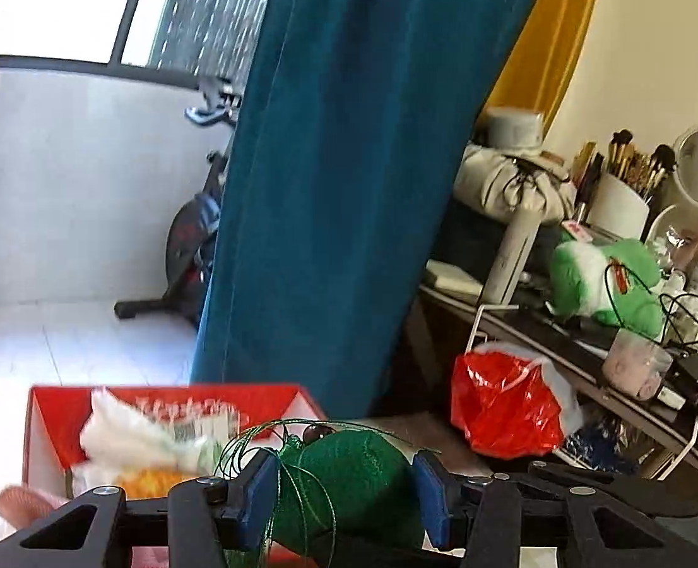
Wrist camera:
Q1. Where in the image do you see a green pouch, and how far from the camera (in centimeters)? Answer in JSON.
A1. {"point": [353, 490], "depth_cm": 14.1}

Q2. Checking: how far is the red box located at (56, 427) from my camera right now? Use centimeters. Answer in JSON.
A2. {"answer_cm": 39.2}

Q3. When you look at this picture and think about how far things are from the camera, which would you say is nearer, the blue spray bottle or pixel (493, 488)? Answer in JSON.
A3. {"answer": null}

